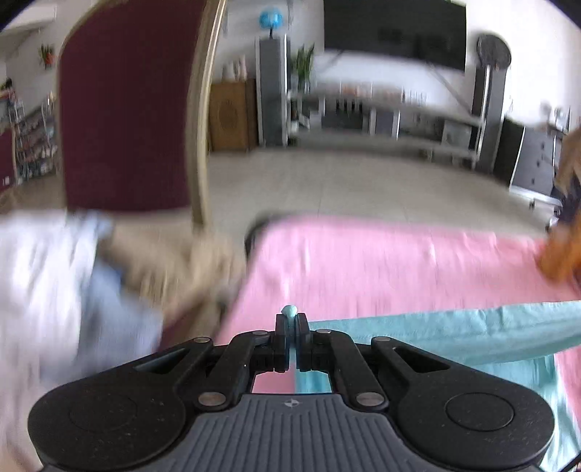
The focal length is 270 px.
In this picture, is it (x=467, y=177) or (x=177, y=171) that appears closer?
(x=177, y=171)

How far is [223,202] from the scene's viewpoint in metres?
1.389

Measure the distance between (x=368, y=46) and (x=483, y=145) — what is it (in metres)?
1.248

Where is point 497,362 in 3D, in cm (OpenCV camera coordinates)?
(24.1, 12.4, 23.1)

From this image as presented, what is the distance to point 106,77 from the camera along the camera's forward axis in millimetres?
279

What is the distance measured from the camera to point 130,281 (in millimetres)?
265

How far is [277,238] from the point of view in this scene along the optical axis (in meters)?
0.456

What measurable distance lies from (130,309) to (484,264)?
525 millimetres

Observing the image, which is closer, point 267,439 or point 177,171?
point 267,439

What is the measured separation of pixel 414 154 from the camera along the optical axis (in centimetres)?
202.6

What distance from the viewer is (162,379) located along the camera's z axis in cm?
6.4

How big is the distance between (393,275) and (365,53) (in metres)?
2.084

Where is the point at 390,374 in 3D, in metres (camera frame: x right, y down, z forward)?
(0.030, 0.036, 0.074)

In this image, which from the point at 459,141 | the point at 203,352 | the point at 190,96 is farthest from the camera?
the point at 459,141

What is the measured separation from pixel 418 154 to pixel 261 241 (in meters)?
2.115

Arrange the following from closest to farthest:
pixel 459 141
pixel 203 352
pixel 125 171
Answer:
pixel 203 352
pixel 125 171
pixel 459 141

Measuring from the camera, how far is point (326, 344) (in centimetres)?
9.9

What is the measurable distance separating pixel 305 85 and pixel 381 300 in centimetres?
203.5

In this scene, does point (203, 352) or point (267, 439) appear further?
point (203, 352)

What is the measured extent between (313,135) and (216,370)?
2219 mm

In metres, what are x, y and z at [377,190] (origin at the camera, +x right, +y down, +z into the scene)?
(0.498, -0.387, 1.494)

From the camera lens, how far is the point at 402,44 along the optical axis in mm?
1492

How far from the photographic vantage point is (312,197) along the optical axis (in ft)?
4.657
